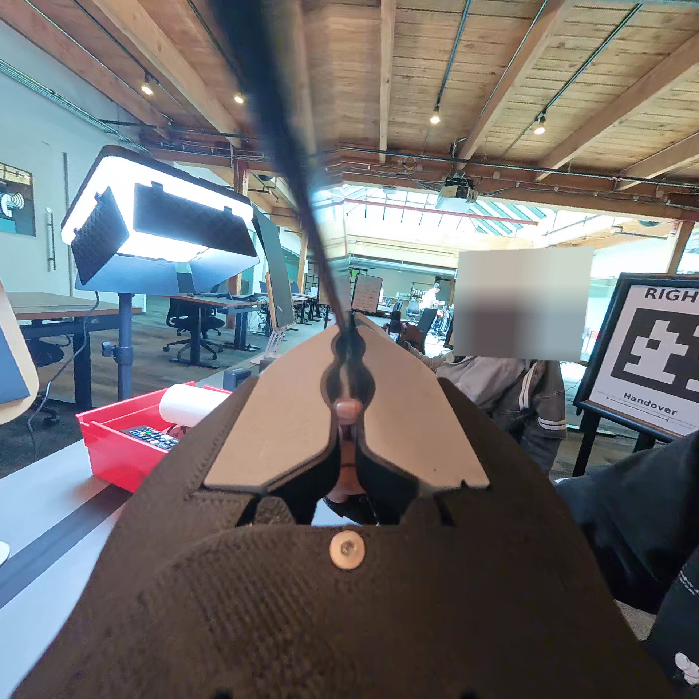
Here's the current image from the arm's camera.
depth at the wooden ceiling at (492, 75):
3042 mm
foreground pick, the white roll at (189, 403) vs the lit softbox lamp at (158, 234):
the lit softbox lamp
which farther the seated person at (510, 393) vs the point at (578, 32):
the point at (578, 32)
